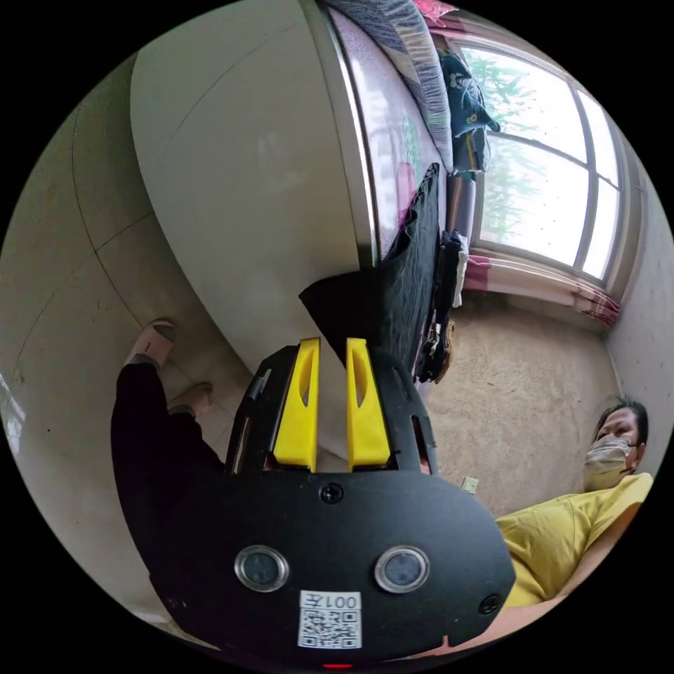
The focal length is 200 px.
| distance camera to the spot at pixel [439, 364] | 117 cm. |
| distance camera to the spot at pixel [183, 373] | 68 cm. |
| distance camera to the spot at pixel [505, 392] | 126 cm. |
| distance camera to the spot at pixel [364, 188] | 11 cm. |
